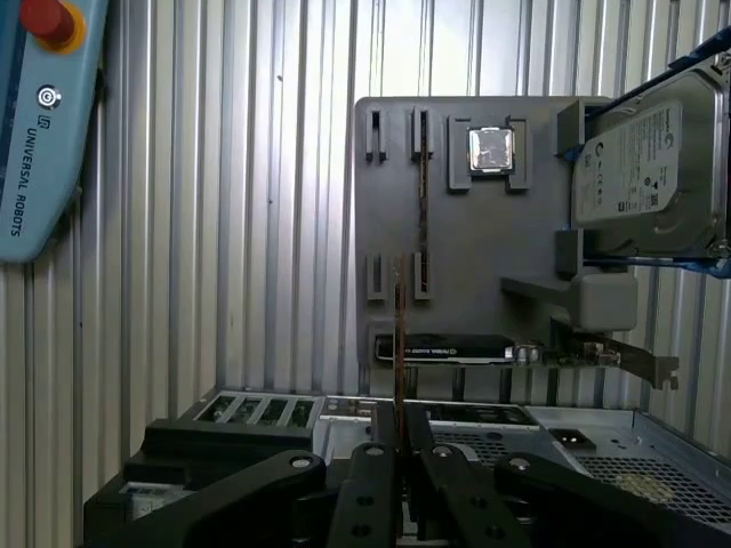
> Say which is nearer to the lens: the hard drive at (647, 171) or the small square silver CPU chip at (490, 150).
The hard drive
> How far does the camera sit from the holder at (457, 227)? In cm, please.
35.4 centimetres
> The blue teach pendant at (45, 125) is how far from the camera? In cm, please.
31.7 centimetres
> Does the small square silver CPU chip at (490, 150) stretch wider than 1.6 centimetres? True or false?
True
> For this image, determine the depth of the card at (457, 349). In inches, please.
11.4 inches
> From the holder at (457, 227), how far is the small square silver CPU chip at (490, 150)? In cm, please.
6.3 centimetres
